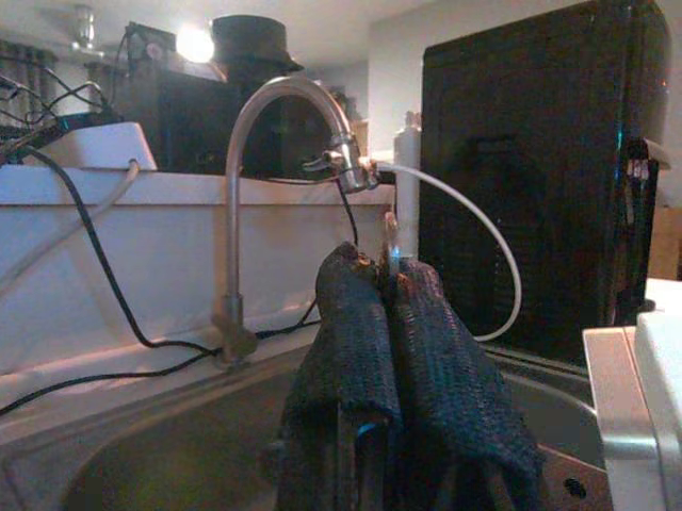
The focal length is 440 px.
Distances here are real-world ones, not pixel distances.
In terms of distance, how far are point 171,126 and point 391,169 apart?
32.1 cm

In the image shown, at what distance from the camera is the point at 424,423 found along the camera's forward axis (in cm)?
5.9

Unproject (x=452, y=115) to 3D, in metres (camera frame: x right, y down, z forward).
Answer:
(0.160, -0.216, 0.632)

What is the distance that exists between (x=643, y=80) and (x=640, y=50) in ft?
0.112

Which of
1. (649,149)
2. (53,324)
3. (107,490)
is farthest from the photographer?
(649,149)

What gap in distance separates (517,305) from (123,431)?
46.1 cm

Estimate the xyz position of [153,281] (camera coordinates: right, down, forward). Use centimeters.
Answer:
(-22.2, 2.2, 50.9)

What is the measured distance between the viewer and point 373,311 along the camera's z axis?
0.242 feet

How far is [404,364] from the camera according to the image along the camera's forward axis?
0.217 ft

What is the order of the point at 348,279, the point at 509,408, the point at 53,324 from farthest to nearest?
the point at 53,324 → the point at 348,279 → the point at 509,408

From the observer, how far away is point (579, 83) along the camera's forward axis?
51.8 centimetres

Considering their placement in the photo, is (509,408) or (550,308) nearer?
(509,408)

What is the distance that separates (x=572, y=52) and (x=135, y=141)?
51.2cm

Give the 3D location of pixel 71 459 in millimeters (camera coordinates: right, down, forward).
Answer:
(-227, 164, 363)

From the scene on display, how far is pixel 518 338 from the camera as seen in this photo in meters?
0.619

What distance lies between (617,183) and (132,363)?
1.990 ft

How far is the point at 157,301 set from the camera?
0.517m

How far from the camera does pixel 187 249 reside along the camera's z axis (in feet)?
1.754

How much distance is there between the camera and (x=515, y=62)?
0.561 meters

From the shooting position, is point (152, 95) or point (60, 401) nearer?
point (60, 401)

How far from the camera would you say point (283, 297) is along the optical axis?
0.674 m

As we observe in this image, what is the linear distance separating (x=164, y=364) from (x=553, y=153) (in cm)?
54.9

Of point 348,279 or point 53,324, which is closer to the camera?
point 348,279
